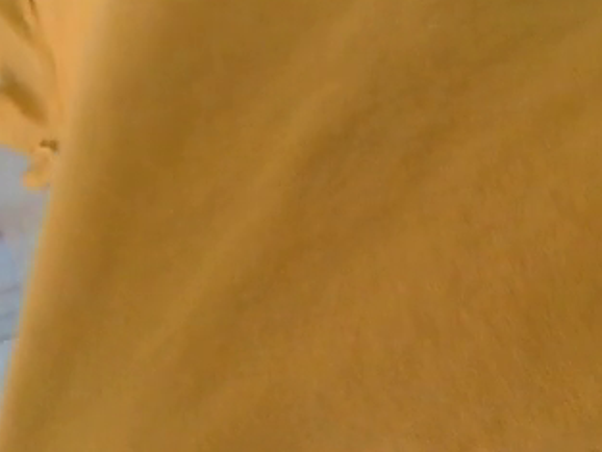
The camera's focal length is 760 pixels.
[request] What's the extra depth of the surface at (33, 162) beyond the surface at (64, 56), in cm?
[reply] Approximately 9.4 cm.
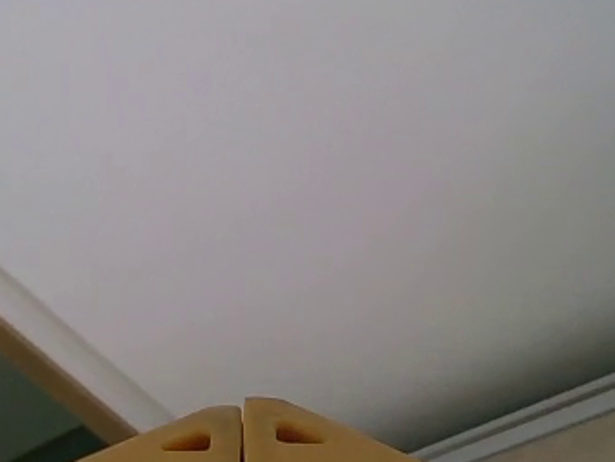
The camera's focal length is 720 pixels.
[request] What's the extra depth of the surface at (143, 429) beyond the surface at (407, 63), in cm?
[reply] Approximately 33.2 cm.
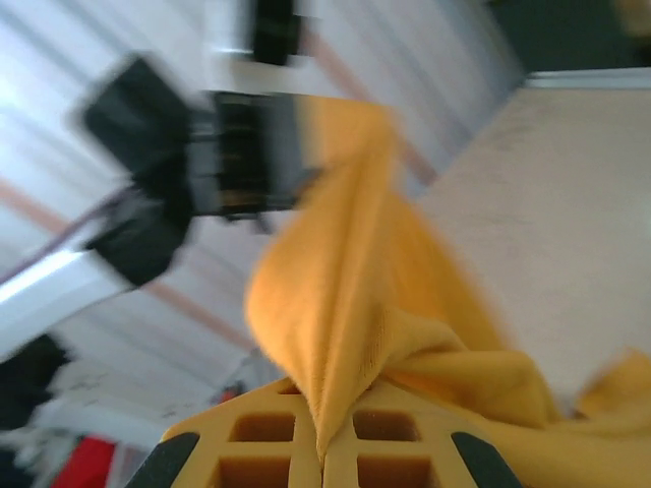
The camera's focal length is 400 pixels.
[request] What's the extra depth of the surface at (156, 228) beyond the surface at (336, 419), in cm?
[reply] Approximately 23.4 cm.
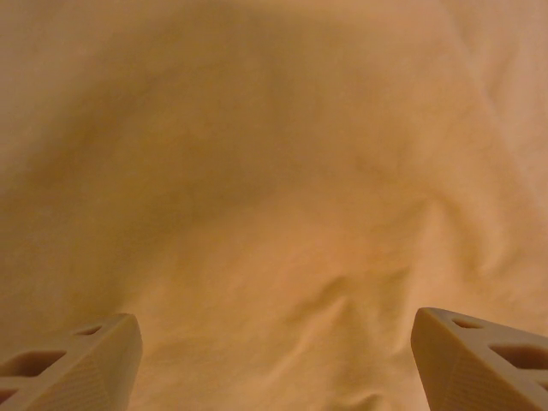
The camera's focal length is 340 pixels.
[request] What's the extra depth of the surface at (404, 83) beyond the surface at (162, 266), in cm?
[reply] Approximately 3.4 cm.
